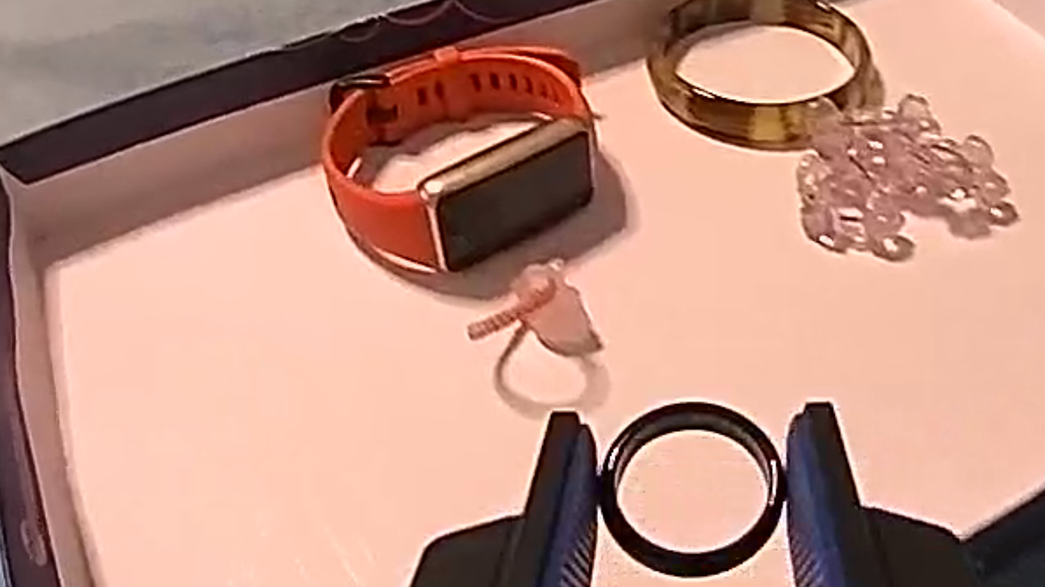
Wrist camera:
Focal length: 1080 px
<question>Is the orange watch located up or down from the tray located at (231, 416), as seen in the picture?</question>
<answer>up</answer>
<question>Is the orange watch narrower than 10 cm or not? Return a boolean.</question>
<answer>true</answer>
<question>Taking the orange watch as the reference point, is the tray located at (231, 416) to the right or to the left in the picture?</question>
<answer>left</answer>
